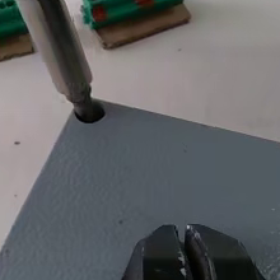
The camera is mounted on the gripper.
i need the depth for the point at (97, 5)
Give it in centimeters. I'd estimate 22.1 cm.
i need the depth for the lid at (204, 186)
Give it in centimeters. I'd estimate 11.3 cm.
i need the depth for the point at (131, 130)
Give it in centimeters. I'd estimate 12.3 cm.
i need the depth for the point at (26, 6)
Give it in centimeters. I'd estimate 10.6 cm.
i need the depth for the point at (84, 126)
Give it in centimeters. I'd estimate 12.3 cm.
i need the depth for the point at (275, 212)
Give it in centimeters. I'd estimate 11.0 cm.
